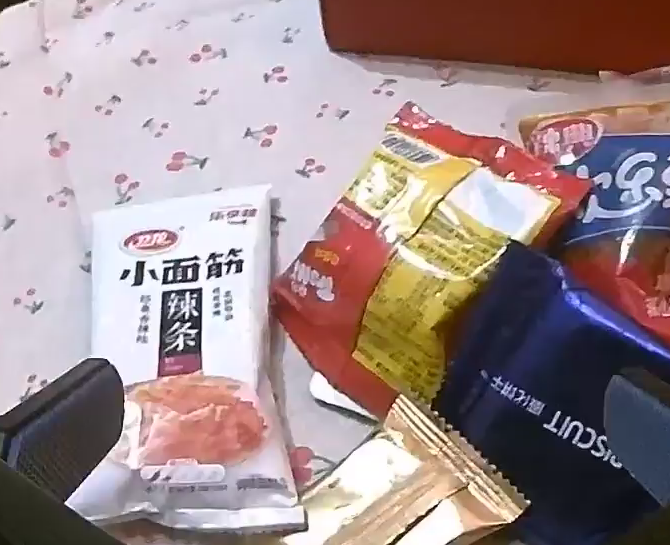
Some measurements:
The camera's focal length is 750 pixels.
Taking depth into account, what's the distance between pixel (141, 453) and pixel (467, 82) (mm)?
Roughly 225 mm.
Find the distance between pixel (141, 453) and the camera. [mm]
Roughly 214 mm.
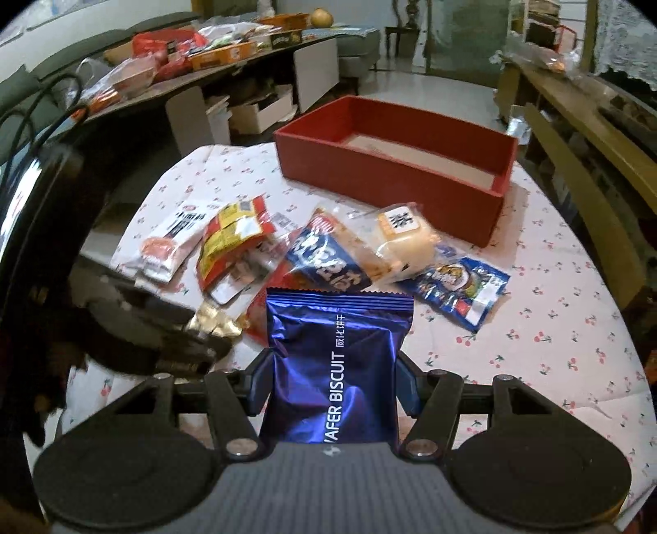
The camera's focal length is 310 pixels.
Taking depth into account, what's the distance between pixel (470, 108) and pixel (246, 360) (mm)?
Roughly 1796 mm.
Find the distance between pixel (246, 360) and the camera. [mm]
Roughly 234 mm.
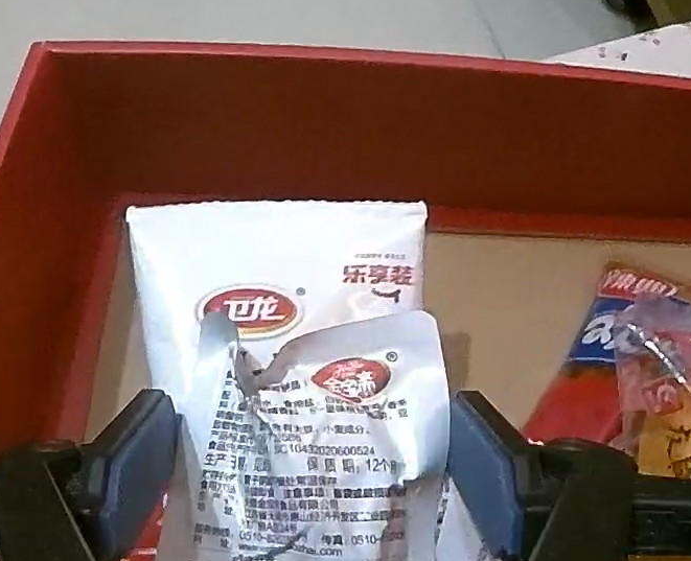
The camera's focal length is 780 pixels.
Taking depth into account, what's the distance between pixel (434, 110) and pixel (260, 69) (mm)?
Roughly 51 mm.
Find the distance between pixel (360, 308) and the camera. [mm]
Roughly 175 mm.
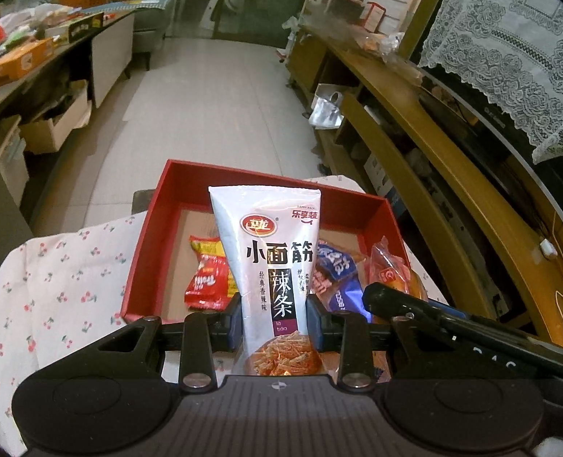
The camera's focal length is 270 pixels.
Taking depth into account, what's the distance between pixel (252, 26) and pixel (46, 280) (mm)?
Roughly 2470 mm.
Find the distance between pixel (375, 228) and the camera. [mm]
Roughly 357 mm.
